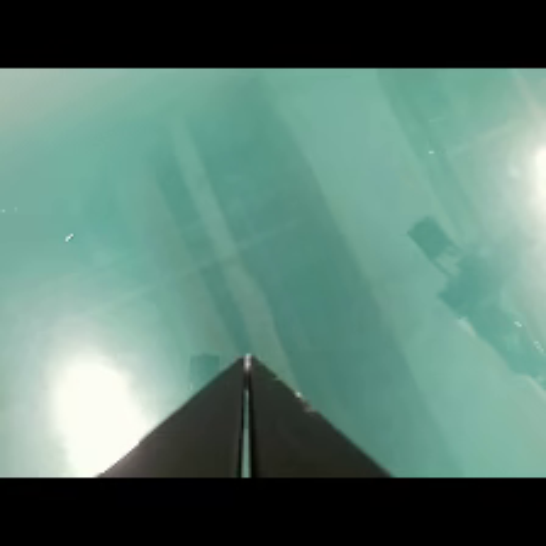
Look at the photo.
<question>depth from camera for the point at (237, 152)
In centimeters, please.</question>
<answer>Approximately 45.9 centimeters.</answer>
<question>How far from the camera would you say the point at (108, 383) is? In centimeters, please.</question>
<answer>I'd estimate 43.1 centimeters.</answer>
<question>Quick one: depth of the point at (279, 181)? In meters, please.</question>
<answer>Approximately 0.453 meters.</answer>
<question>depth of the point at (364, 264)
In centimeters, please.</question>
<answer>Depth: 43.8 centimeters.</answer>
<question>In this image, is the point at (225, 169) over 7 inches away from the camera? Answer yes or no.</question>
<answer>yes</answer>
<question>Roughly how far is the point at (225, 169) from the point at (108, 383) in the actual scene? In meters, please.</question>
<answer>Roughly 0.186 meters.</answer>
